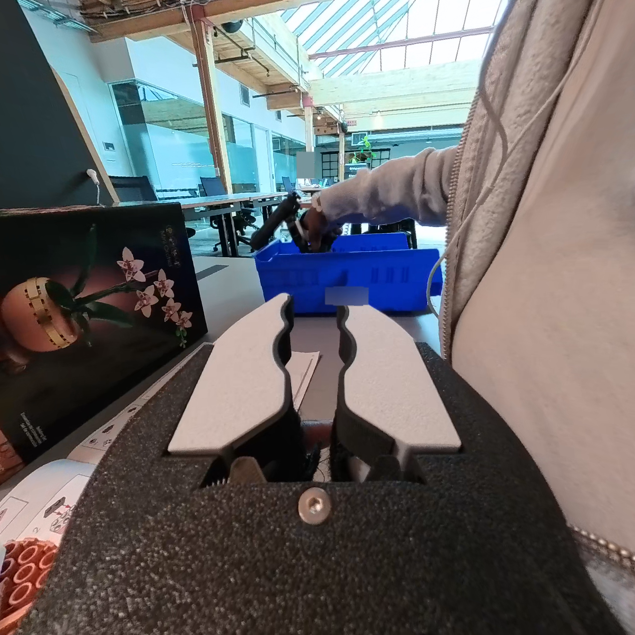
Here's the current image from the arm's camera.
> Need to know the nearer one: the lego box at pixel (94, 306) or the spot at (345, 399).
spot at (345, 399)
> The lego box at pixel (94, 306) is how far from the booklet at pixel (40, 491)? [centimeters] Leave out the unit.
15.1
> What depth does the camera see the booklet at pixel (40, 491) at? [centimeters] Leave out the unit.
19.6
> how far is the spot at (345, 399) from the spot at (395, 32) in real life
[centimeters] Leave out the unit.
721.3
